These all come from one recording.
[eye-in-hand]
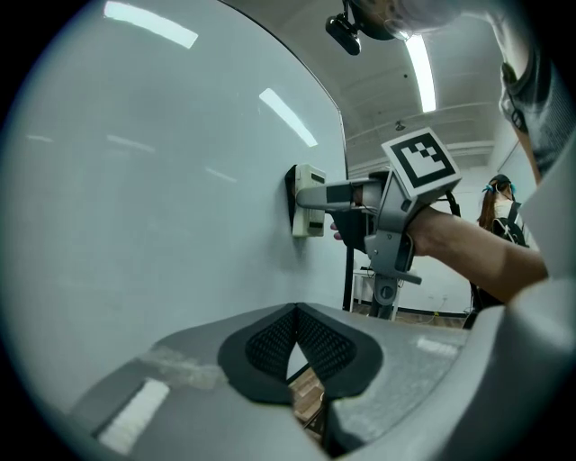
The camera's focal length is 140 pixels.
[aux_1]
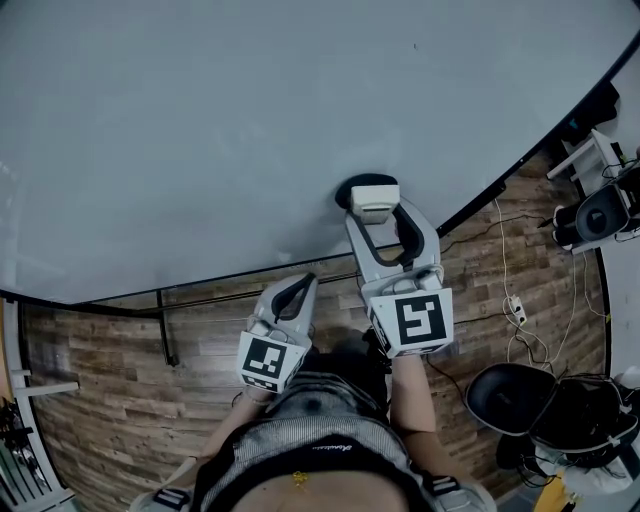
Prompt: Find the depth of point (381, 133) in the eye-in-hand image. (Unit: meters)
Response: 1.787

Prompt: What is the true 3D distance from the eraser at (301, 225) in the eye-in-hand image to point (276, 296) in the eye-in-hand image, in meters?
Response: 0.111

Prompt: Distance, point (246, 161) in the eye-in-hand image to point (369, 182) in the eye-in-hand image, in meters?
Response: 0.154

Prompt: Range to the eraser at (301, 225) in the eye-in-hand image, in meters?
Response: 0.193

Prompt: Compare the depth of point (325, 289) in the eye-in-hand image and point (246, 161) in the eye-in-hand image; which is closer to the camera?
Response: point (246, 161) in the eye-in-hand image

